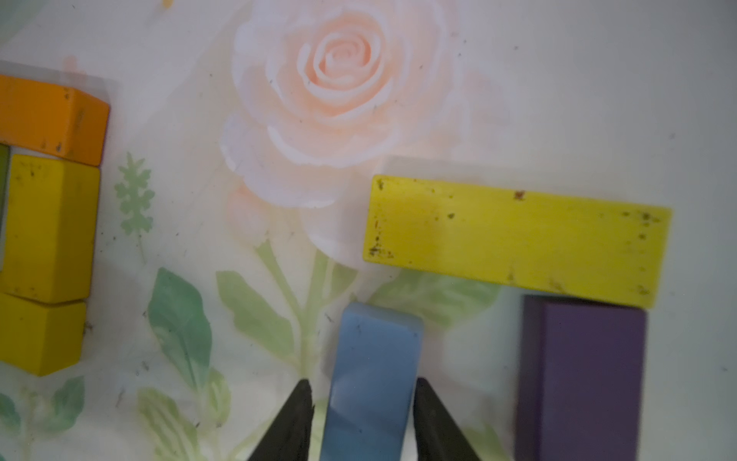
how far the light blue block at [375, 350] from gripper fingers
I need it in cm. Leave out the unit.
1.8
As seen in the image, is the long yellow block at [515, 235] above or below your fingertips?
above
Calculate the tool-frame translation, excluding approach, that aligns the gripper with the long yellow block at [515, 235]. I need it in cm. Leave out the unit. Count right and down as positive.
4.8, -5.2
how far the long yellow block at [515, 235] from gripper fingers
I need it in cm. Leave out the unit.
7.2
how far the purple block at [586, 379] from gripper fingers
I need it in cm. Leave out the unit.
7.2
